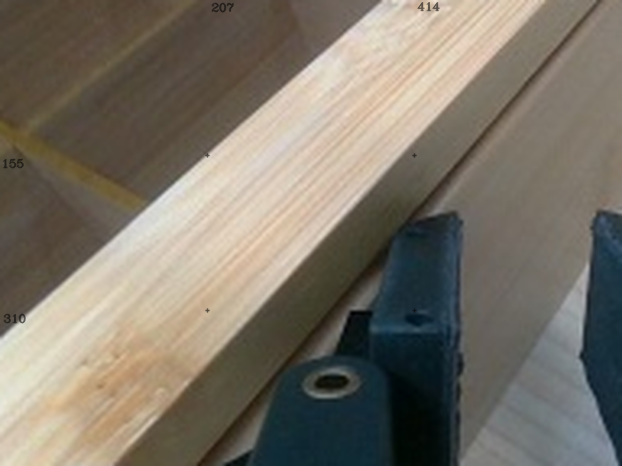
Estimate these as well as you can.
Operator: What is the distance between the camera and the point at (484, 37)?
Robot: Somewhere near 0.094 m.
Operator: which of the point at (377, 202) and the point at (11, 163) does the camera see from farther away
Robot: My answer is the point at (11, 163).
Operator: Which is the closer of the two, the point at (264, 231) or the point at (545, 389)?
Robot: Should be the point at (264, 231).
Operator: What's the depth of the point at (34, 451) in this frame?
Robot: Approximately 0.072 m.
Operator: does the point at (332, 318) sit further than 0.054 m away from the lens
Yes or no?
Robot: Yes
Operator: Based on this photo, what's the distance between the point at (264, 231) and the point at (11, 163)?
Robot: They're about 0.088 m apart.
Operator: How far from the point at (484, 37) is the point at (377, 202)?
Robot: About 0.029 m, straight-line.
